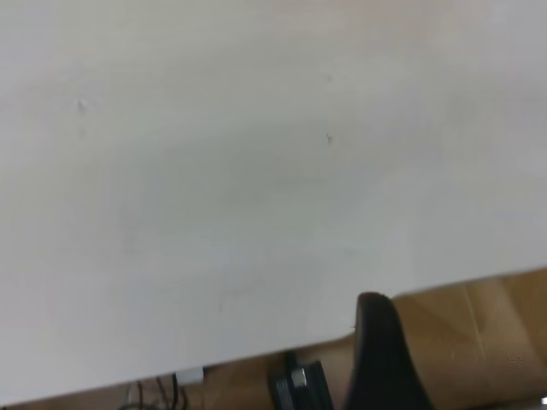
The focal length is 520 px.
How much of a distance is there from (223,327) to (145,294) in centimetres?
6.7

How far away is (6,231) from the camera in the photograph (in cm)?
43.1

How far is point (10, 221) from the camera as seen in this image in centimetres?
43.3

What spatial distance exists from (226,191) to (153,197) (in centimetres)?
6.0

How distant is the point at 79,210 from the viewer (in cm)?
43.4

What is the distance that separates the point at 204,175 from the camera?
17.30 inches

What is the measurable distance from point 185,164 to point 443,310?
0.92 m

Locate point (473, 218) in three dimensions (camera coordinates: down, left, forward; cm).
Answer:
(0.6, -15.6, 42.3)

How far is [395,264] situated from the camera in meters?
0.41

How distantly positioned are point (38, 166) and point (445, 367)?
1001mm

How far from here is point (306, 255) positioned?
1.373 feet

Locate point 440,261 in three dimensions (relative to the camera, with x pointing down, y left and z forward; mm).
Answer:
(40, -127, 414)

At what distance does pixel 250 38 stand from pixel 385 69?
4.84 inches

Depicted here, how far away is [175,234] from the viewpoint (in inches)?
16.78

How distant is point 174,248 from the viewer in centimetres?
42.3

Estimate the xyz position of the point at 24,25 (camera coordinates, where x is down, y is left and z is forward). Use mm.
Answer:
(-170, 233, 482)

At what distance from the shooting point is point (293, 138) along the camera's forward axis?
446mm

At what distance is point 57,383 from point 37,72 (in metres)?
0.27
